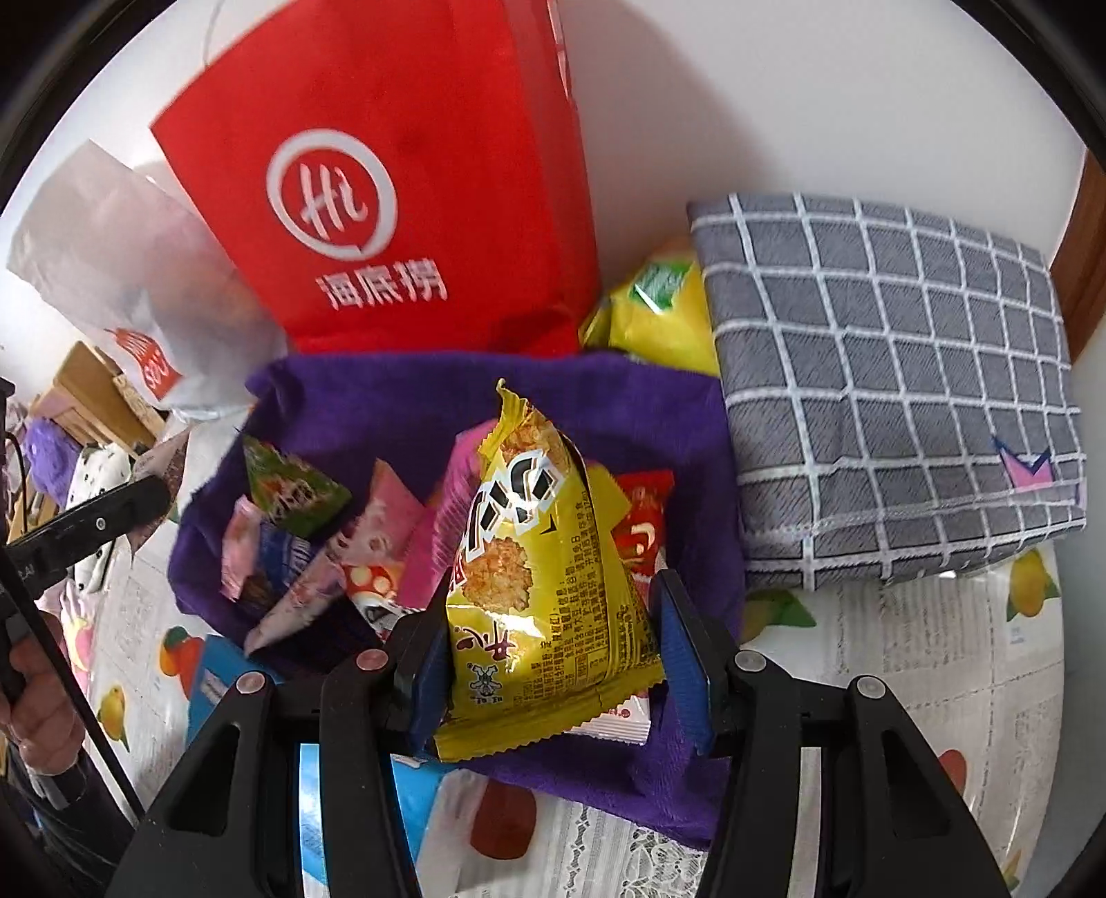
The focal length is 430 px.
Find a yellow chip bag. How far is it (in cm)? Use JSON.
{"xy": [551, 637], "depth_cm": 8.6}
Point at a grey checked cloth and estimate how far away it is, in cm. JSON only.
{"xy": [892, 347], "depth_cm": 18.7}
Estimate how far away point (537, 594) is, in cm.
8.6
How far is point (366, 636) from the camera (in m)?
0.202
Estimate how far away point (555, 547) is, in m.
0.087
